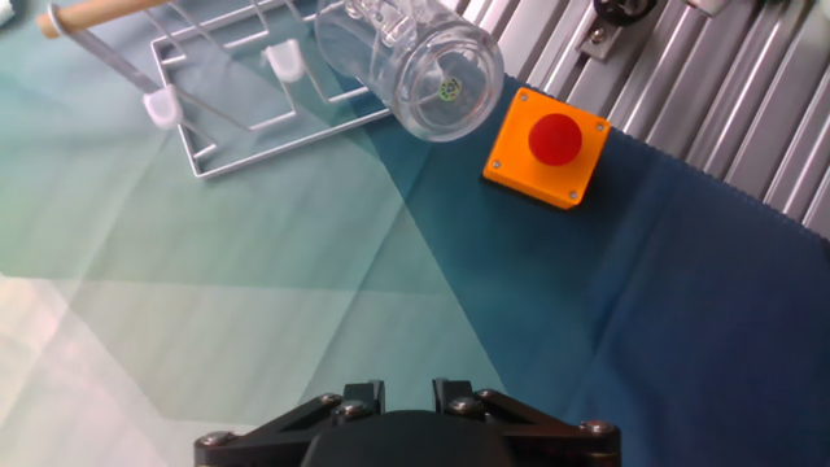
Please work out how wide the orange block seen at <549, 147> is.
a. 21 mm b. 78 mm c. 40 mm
b
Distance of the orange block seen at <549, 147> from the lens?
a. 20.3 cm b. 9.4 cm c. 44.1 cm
c
